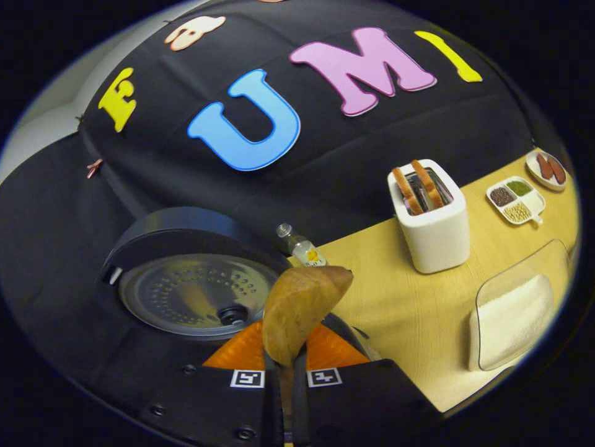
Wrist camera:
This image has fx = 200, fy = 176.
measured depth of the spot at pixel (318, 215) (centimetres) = 65.6
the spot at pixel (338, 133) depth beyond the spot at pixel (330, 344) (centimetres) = 41.0
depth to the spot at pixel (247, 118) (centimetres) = 48.9
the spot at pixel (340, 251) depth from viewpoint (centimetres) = 59.0
